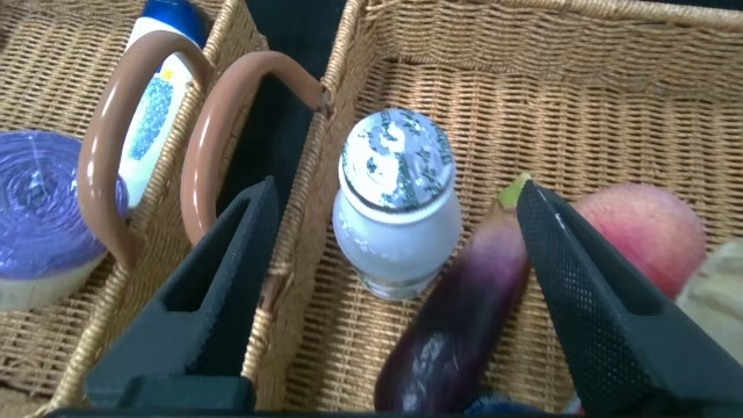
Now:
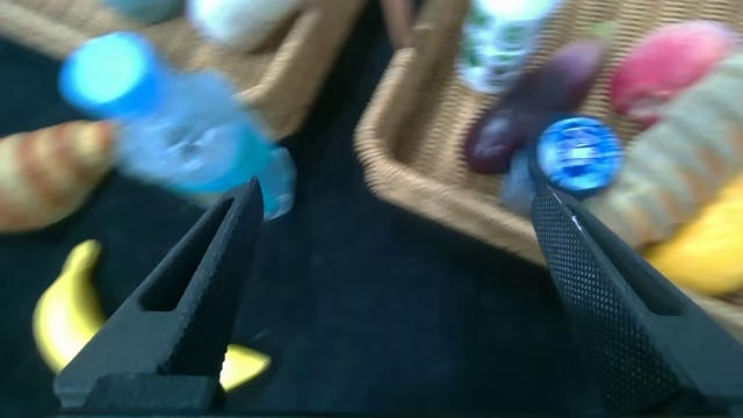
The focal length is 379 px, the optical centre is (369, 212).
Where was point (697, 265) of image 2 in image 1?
out of view
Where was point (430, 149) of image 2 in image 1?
[338, 388]
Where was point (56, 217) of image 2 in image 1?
out of view
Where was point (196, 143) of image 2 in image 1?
out of view
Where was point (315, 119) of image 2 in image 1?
hidden
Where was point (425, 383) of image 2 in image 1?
out of view
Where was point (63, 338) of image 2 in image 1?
out of view
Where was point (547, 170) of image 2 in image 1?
out of view
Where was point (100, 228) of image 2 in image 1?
out of view
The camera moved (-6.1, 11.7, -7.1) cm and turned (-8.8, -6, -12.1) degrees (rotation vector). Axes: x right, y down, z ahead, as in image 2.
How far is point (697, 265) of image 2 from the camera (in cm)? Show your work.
Match in image 1: out of view, so can't triangulate
Depth by eye ~ 22.3 cm
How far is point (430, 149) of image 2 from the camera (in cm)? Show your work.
Match in image 1: (338, 388)
Lens distortion: small
Without the rotation = (338, 388) rotated by (8.8, 6, 12.1) degrees = (350, 315)
Parallax in y = 315 - 149 = 166 px
Pixels from centre = 315 - 212 = 103 px
Depth = (focal length * move down - pixels from centre * move ahead) / parallax = (379 * 11.7 - 103 * (-7.1)) / 166 = (4434.3 - (-731.3)) / 166 = 5165.6 / 166 = 31.1 cm
